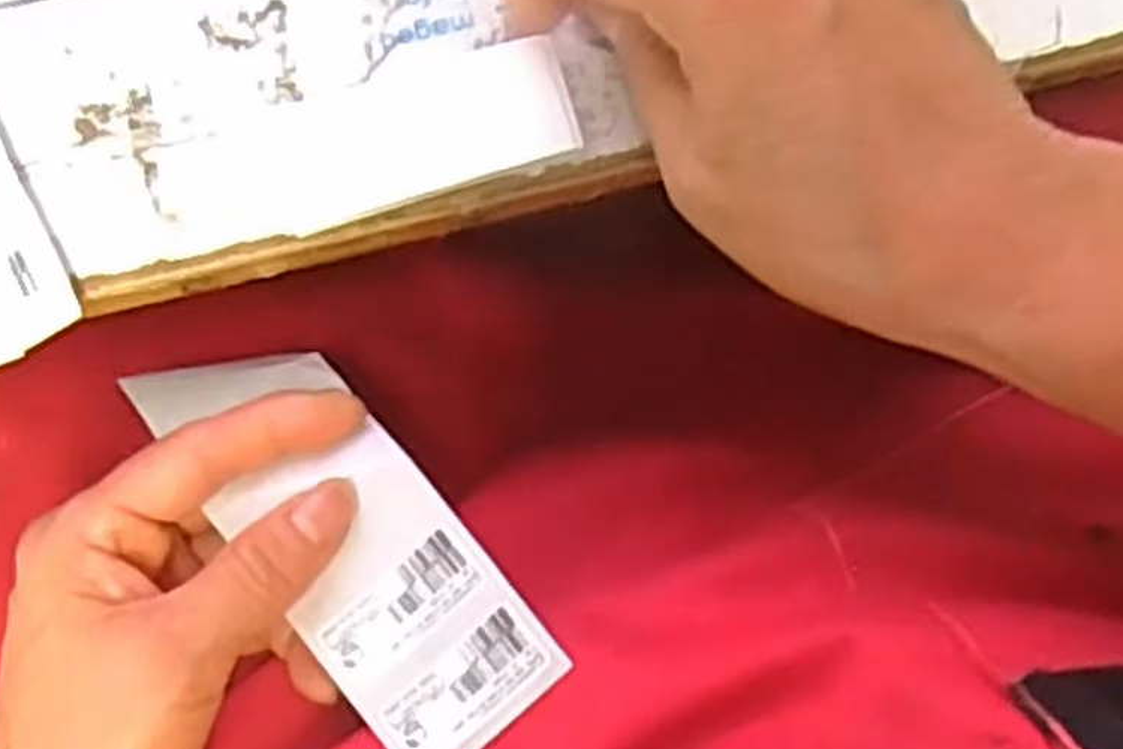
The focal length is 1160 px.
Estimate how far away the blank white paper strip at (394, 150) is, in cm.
29.7
